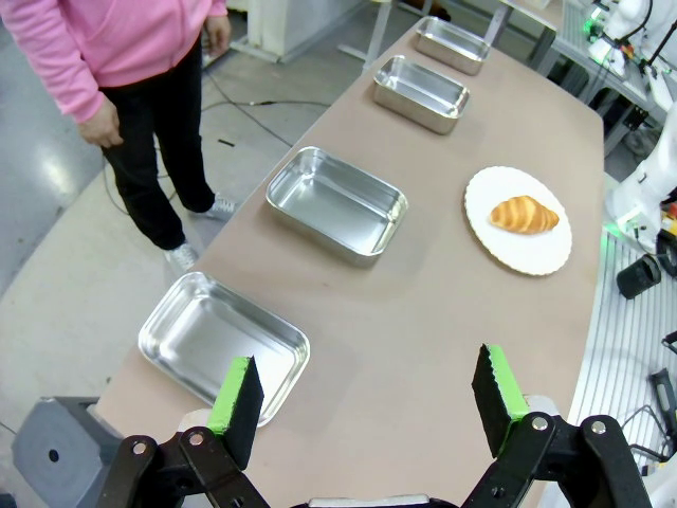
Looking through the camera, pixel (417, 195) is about 627 millimeters away.
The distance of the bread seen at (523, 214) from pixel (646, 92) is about 1660 millimeters.
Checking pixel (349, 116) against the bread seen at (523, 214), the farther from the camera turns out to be pixel (349, 116).
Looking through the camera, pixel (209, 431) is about 95 millimeters away.
